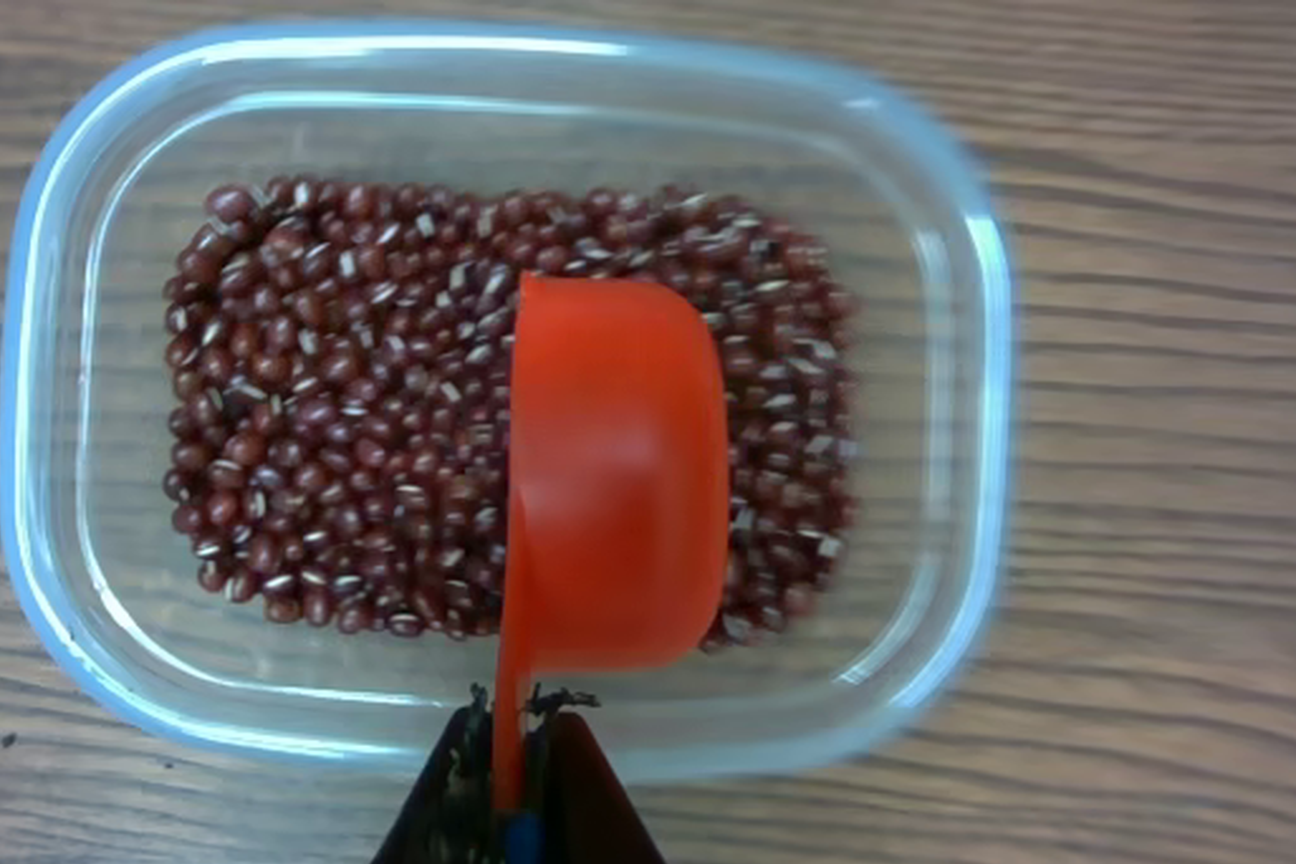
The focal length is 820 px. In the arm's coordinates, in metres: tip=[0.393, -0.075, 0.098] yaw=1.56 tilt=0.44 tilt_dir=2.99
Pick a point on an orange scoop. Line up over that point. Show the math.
Orange scoop: at (622, 493)
Going straight down, the gripper lands at: (511, 596)
Gap right in the image ≈ 0.011 m
Gap up in the image ≈ 0.030 m
Image right, in the arm's axes = (cos(yaw), sin(yaw)) = (cos(1.56), sin(1.56)) = (0.011, 1.000)
Image up, in the arm's axes = (-sin(yaw), cos(yaw)) = (-1.000, 0.011)
Move = gap right × image right + gap up × image up = 0.011 × (0.011, 1.000) + 0.030 × (-1.000, 0.011) = (-0.030, 0.011) m
Goal = tip + move = (0.393, -0.075) + (-0.030, 0.011) = (0.363, -0.064) m
Length of the move = √((-0.030)² + 0.011²) = 0.032 m
Lined up to begin with (within 0.02 m)? 0.032 ≥ 0.02, so no
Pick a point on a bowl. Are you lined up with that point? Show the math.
Bowl: at (486, 109)
Going straight down, the gripper lands at: (511, 596)
Gap right in the image ≈ -0.007 m
Gap up in the image ≈ 0.117 m
Image right, in the arm's axes = (cos(yaw), sin(yaw)) = (cos(1.56), sin(1.56)) = (0.011, 1.000)
Image up, in the arm's axes = (-sin(yaw), cos(yaw)) = (-1.000, 0.011)
Move = gap right × image right + gap up × image up = -0.007 × (0.011, 1.000) + 0.117 × (-1.000, 0.011) = (-0.117, -0.006) m
Goal = tip + move = (0.393, -0.075) + (-0.117, -0.006) = (0.276, -0.081) m
Length of the move = √((-0.117)² + (-0.006)²) = 0.117 m
Lined up (within 0.02 m)? 0.117 ≥ 0.02, so no
